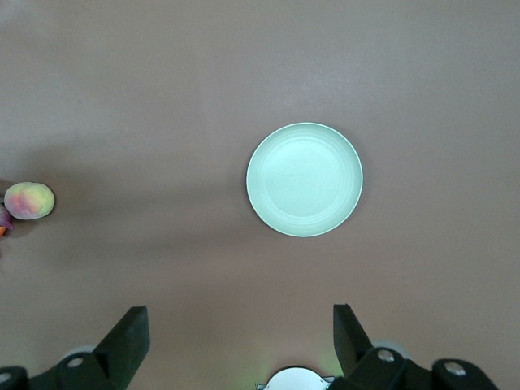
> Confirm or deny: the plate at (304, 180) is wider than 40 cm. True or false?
false
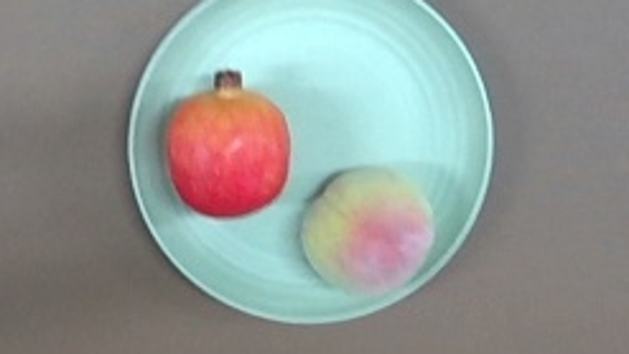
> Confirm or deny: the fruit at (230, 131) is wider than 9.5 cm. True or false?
false
